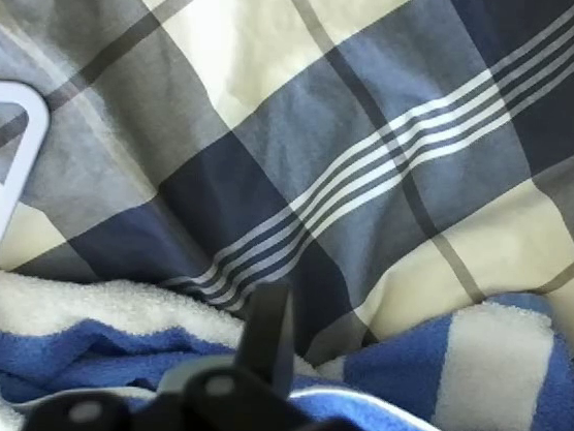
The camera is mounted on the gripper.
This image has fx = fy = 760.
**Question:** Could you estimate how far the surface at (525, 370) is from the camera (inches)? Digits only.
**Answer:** 19.0

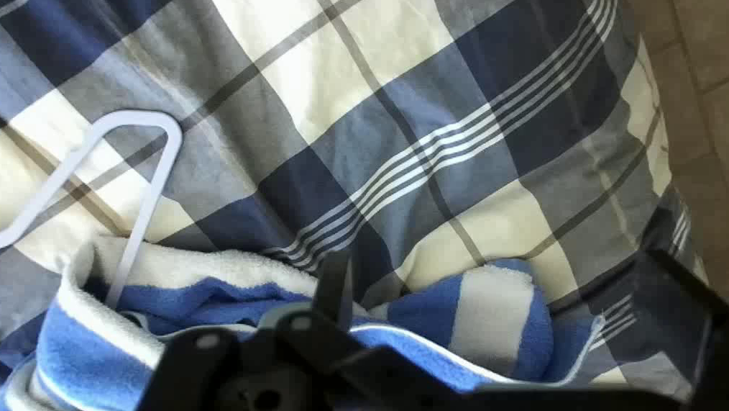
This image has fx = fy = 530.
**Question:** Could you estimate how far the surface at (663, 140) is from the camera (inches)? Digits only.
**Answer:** 23.4

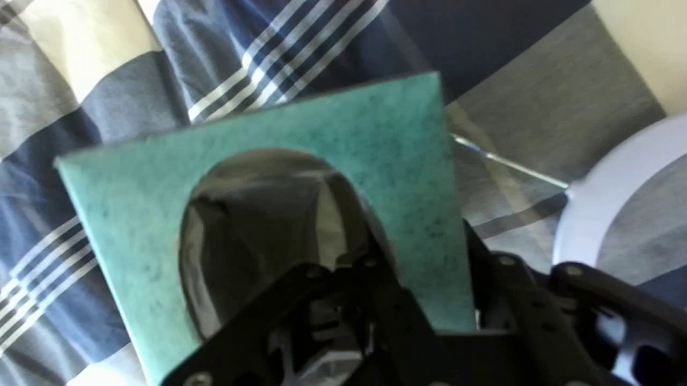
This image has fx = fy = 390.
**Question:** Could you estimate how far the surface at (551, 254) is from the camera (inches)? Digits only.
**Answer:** 8.7

